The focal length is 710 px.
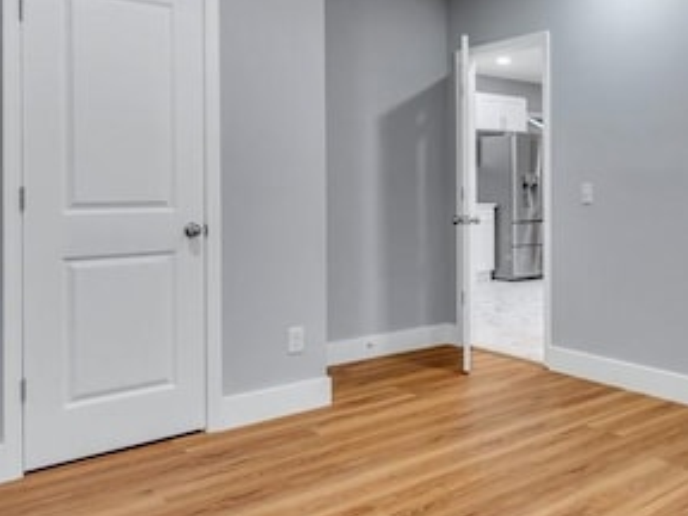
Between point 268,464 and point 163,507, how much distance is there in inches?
18.6

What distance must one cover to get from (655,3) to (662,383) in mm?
2094

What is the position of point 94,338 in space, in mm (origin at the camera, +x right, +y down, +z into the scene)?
(-1031, 329, 3390)

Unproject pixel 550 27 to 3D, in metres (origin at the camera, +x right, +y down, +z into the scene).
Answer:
(1.30, -1.45, 4.20)

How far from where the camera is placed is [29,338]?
327cm

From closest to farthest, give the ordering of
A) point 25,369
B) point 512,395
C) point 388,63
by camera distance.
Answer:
point 25,369
point 512,395
point 388,63

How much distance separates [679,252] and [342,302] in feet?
7.38

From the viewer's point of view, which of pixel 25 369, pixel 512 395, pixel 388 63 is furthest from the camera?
pixel 388 63

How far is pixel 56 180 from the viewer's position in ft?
10.7

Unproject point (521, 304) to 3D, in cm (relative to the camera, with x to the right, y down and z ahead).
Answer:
(175, 46, 677)

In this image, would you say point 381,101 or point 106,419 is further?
point 381,101

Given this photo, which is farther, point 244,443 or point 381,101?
point 381,101

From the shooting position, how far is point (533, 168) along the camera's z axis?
8.33m

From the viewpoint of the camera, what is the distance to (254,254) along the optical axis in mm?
3727

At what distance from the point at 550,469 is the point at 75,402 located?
204cm

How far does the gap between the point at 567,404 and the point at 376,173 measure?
2079 mm

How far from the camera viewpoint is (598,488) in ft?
8.74

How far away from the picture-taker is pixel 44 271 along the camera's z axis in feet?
10.8

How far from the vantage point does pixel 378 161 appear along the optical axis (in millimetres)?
4922

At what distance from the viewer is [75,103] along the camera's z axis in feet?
10.7

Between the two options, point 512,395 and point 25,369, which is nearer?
point 25,369

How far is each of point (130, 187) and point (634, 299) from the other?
104 inches

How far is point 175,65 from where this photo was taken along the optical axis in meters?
3.45
